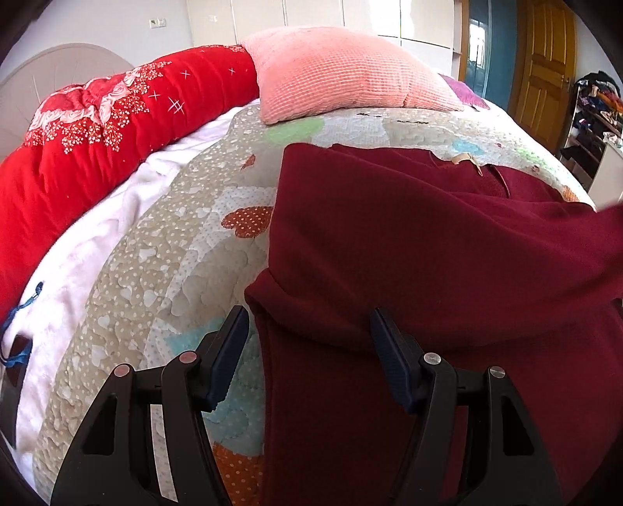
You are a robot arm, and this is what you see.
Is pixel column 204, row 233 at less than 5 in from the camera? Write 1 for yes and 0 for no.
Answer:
0
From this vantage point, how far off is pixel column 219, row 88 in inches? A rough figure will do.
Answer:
About 15 in.
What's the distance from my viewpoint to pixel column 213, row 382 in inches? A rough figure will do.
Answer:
Around 3 in.
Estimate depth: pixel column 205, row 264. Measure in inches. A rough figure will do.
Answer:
Approximately 7 in.
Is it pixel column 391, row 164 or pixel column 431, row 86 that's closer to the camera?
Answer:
Should be pixel column 391, row 164.
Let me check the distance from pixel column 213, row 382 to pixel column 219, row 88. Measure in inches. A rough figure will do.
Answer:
Best guess: 21 in.
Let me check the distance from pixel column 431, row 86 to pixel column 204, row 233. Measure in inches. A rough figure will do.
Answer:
About 19 in, straight-line.
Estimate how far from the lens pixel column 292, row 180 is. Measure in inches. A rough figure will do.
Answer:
The depth is 7 in.
